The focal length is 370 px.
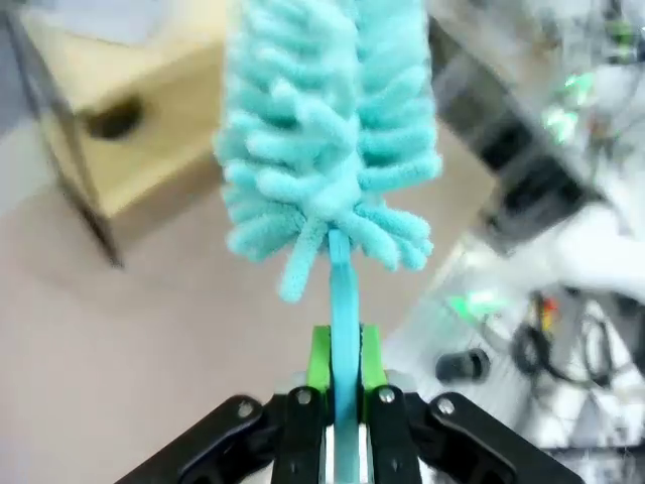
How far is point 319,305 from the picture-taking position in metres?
0.594

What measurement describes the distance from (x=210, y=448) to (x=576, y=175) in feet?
6.400

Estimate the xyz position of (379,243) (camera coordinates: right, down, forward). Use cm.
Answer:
(1.9, -0.1, 12.1)

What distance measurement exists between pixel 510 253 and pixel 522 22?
2014 millimetres

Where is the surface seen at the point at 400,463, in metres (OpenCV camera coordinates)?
(0.019, 0.052, 0.076)

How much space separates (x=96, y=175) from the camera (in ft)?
1.247

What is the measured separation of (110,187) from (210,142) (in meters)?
0.143

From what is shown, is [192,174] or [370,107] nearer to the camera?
[370,107]

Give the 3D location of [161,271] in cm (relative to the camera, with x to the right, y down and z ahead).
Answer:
(-24.7, 3.7, 52.6)

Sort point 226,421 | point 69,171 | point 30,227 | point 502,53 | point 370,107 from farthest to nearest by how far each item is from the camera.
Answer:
point 502,53 → point 30,227 → point 69,171 → point 370,107 → point 226,421

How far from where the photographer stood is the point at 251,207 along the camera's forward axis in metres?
0.129

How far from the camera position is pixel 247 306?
554mm

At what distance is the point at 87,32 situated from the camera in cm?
23.2

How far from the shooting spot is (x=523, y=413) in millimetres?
821

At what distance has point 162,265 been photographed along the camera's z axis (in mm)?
529

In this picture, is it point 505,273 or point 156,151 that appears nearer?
point 156,151

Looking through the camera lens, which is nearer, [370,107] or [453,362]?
[370,107]

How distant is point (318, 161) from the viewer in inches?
4.44

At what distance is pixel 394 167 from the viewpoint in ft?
0.409

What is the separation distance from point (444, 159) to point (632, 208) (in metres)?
1.595

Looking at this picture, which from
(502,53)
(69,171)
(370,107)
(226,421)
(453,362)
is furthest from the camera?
(502,53)

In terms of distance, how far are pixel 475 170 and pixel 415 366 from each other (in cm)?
50.5

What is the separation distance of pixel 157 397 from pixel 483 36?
1.944 m
